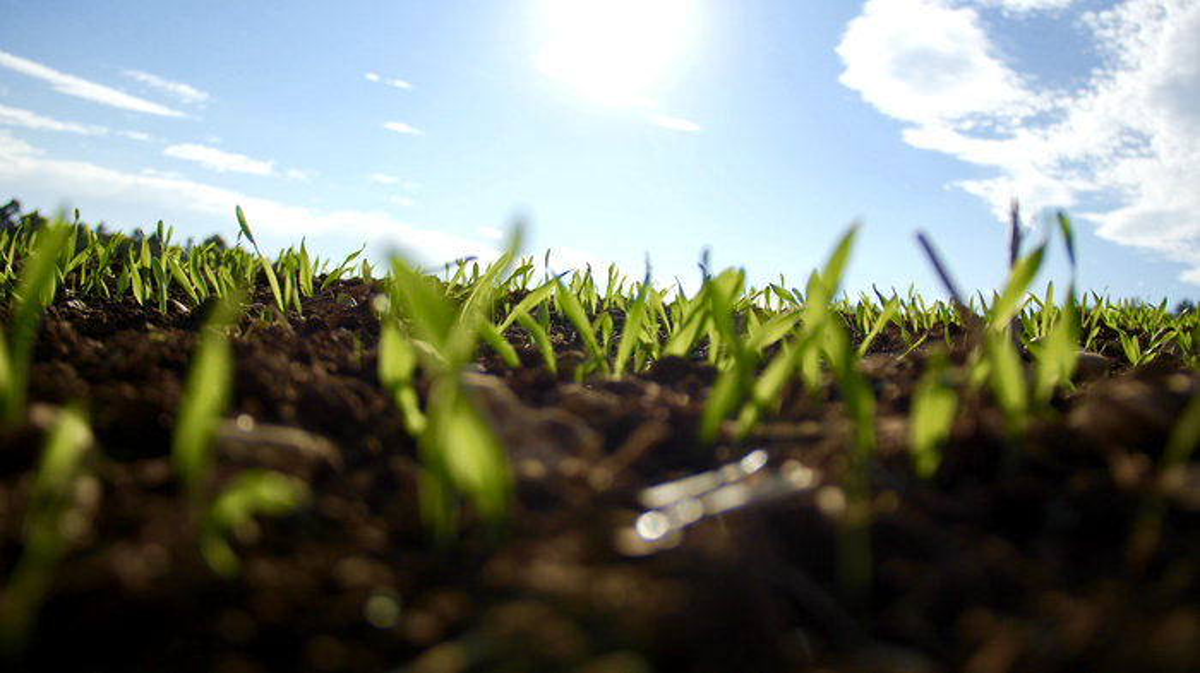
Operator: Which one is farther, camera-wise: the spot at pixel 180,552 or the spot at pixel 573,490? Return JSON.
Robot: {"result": "spot at pixel 573,490"}
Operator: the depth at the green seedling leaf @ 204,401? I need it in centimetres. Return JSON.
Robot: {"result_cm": 17.0}
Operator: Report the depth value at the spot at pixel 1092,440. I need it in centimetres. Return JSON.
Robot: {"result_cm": 21.0}
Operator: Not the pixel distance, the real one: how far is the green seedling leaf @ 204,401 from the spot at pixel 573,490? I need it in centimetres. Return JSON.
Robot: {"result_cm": 8.2}
